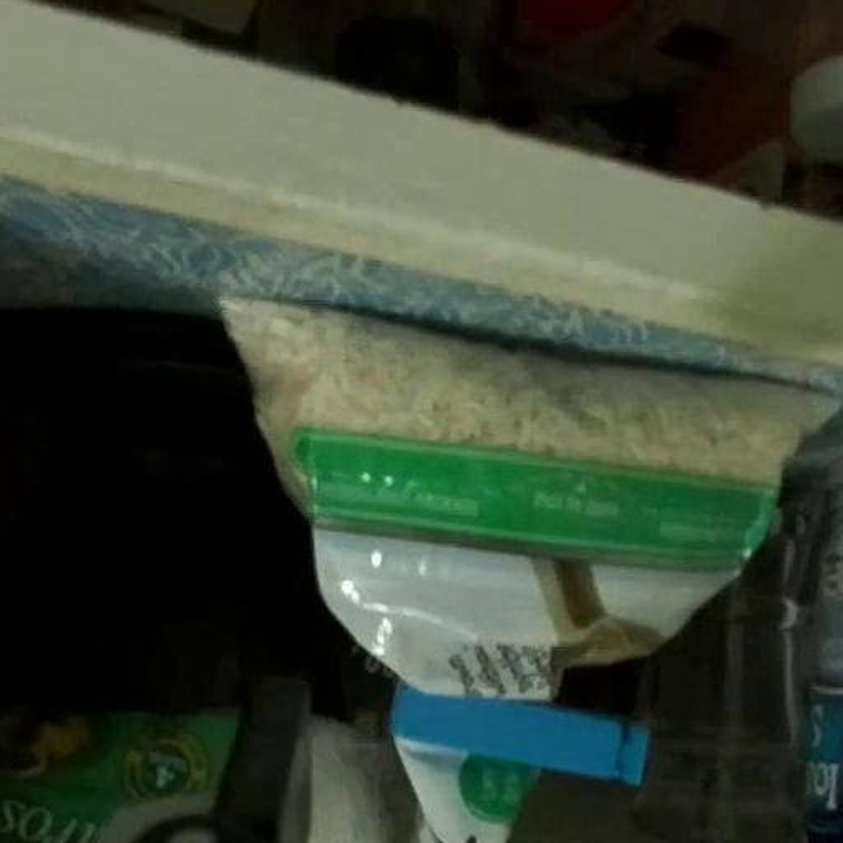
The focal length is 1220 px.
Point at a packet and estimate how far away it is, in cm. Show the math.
Location: (531, 488)
Opposite edges: (472, 696), (529, 352)
Size in the image = sqrt((529 - 472)^2 + (696 - 352)^2) = 349 px
True size ≈ 8.0 cm
Distance from the camera = focal length * true size / size in the image = 1220 * 8.0 / 349 = 28.0 cm
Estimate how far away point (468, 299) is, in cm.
23.0
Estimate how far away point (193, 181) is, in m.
0.193
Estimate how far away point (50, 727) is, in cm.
26.2
